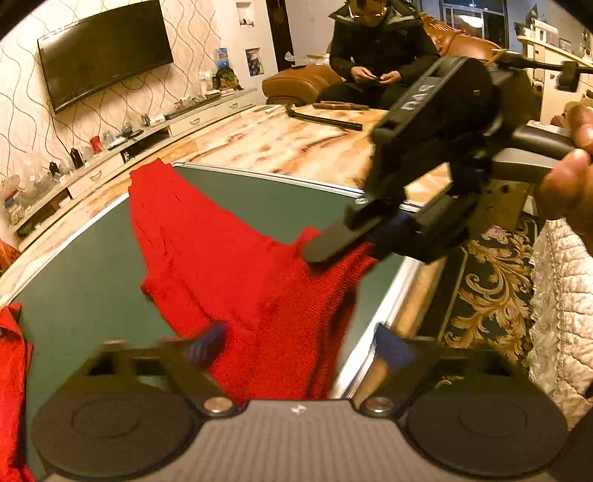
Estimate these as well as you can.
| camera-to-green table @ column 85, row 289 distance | 30.4 cm |
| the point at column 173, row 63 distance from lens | 183.4 cm |
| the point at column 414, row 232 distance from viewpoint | 14.7 cm |
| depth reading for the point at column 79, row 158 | 145.7 cm |
